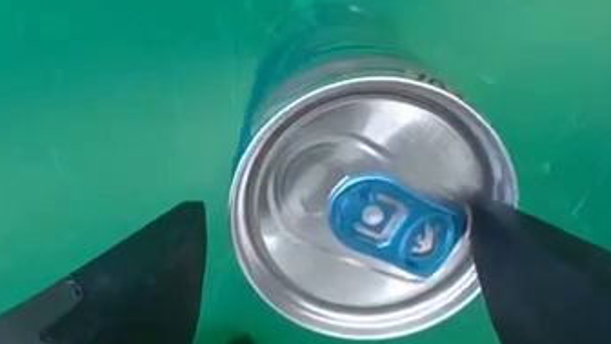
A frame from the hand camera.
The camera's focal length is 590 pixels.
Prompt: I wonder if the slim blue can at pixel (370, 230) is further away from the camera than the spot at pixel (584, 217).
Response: no

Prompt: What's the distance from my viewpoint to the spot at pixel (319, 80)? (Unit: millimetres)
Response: 106 millimetres

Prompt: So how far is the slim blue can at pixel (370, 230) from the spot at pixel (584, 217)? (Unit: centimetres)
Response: 19.9 centimetres

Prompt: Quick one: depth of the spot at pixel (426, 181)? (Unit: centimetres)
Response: 10.9 centimetres

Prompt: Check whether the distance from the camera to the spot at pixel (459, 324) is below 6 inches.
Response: no

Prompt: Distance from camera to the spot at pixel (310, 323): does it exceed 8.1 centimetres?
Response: yes

